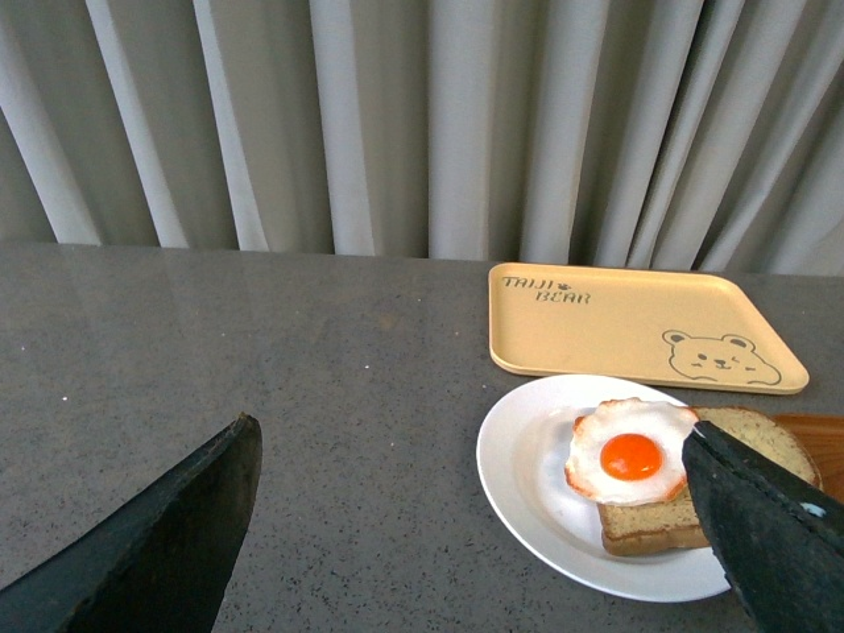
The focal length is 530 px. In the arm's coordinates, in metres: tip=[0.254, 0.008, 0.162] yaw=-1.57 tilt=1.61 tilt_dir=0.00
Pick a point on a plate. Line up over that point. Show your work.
Plate: pixel (529, 462)
Spot straight below the gripper: below the picture
Gap right in the picture ≈ 0.082 m
Gap up in the picture ≈ 0.228 m
Picture right, in the arm's axes = (cos(yaw), sin(yaw)) = (cos(-1.57), sin(-1.57)) = (0.001, -1.000)
Picture up, in the arm's axes = (-sin(yaw), cos(yaw)) = (1.000, 0.001)
Move = gap right × picture right + gap up × picture up = 0.082 × (0.001, -1.000) + 0.228 × (1.000, 0.001) = (0.228, -0.082) m
Goal = tip + move = (0.254, 0.008) + (0.228, -0.082) = (0.482, -0.074) m
Distance to move = √(0.228² + (-0.082)²) = 0.242 m
Lined up to begin with (within 0.02 m)? 0.242 ≥ 0.02, so no
